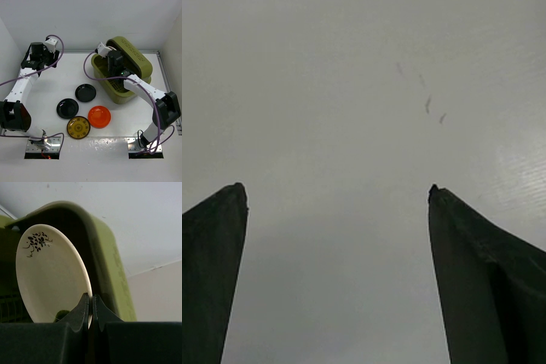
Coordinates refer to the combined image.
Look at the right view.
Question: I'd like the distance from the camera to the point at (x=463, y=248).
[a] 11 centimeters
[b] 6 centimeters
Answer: a

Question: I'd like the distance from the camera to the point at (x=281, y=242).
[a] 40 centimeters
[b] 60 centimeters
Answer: a

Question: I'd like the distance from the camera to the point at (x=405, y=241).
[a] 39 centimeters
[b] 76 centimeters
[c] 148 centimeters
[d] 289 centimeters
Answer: a

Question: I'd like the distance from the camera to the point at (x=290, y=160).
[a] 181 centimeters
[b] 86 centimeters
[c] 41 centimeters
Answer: c

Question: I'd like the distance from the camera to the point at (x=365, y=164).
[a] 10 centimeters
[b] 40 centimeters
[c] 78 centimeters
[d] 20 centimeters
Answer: b

